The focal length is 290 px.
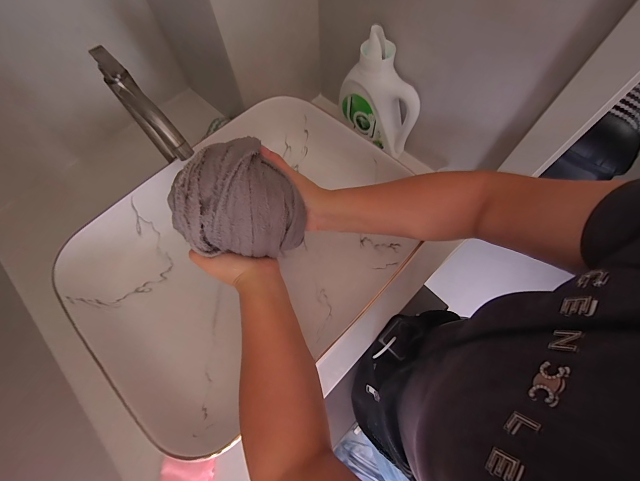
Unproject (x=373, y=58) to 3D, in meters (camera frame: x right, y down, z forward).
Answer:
(0.086, -0.291, 0.467)

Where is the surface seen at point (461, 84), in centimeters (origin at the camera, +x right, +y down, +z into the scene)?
(22.3, -24.6, 45.9)

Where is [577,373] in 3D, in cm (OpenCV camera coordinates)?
(17.0, 8.8, 19.3)

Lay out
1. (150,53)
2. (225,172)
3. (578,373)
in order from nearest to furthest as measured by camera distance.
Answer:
(578,373) → (225,172) → (150,53)

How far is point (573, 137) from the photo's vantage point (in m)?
0.389

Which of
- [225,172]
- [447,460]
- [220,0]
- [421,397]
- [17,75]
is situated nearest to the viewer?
[447,460]

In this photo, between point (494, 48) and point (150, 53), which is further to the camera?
point (150, 53)

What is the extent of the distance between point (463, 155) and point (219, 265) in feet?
1.567

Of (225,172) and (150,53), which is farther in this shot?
(150,53)

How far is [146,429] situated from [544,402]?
1.286 ft

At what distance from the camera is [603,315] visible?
0.674 ft

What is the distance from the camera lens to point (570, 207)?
0.274 metres

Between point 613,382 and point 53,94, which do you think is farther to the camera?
point 53,94

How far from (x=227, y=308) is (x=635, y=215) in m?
0.506

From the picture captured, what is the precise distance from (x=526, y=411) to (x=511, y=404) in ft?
0.038

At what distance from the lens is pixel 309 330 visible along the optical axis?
1.492 feet

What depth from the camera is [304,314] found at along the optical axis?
47.7 centimetres

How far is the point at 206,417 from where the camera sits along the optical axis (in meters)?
0.400

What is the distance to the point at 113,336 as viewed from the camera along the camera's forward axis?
40.5 centimetres

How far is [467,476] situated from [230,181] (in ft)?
1.049

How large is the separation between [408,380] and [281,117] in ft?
1.669

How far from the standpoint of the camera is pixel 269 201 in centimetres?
32.6

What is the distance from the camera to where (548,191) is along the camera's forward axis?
306 millimetres
